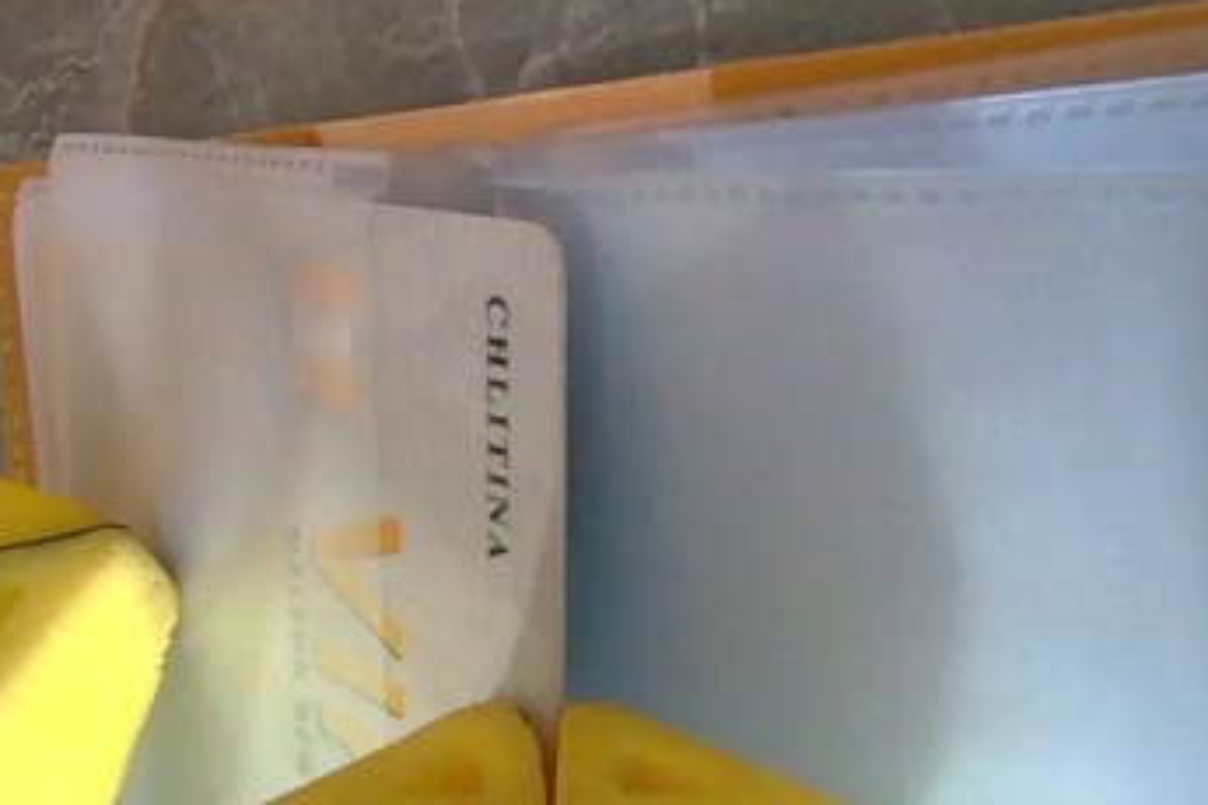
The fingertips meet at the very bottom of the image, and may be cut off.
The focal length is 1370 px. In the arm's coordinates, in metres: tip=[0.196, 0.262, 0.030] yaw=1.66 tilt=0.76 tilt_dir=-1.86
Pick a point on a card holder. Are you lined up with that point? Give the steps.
Card holder: at (940, 484)
Spot straight below the gripper: (698, 692)
Offset right in the picture: about 0.022 m
Offset up in the picture: about 0.024 m
Picture right, in the arm's axes = (cos(yaw), sin(yaw)) = (cos(1.66), sin(1.66)) = (-0.089, 0.996)
Picture up, in the arm's axes = (-sin(yaw), cos(yaw)) = (-0.996, -0.089)
Move = offset right * picture right + offset up * picture up = 0.022 * (-0.089, 0.996) + 0.024 * (-0.996, -0.089) = (-0.026, 0.020) m
Target = tip + move = (0.196, 0.262) + (-0.026, 0.020) = (0.170, 0.282) m
Distance to move = sqrt((-0.026)^2 + 0.020^2) = 0.033 m
Lined up (within 0.02 m)? 0.033 >= 0.02, so no
